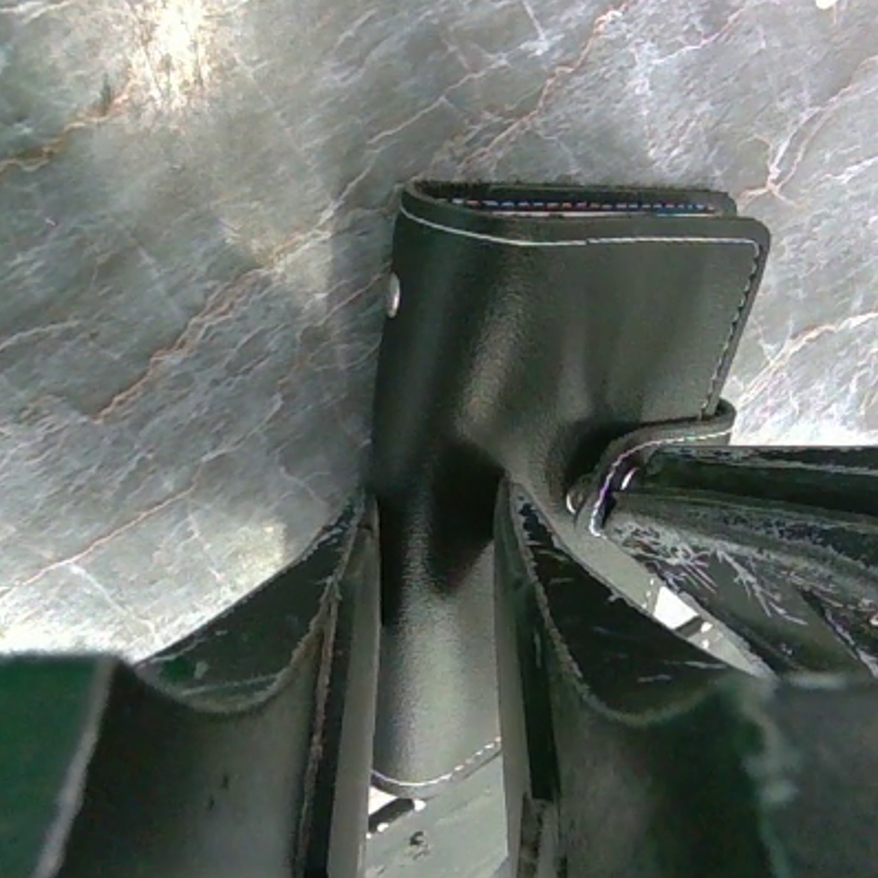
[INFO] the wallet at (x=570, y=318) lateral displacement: 2 cm to the right
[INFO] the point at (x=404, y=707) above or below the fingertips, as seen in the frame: below
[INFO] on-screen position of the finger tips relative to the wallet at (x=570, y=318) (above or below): below
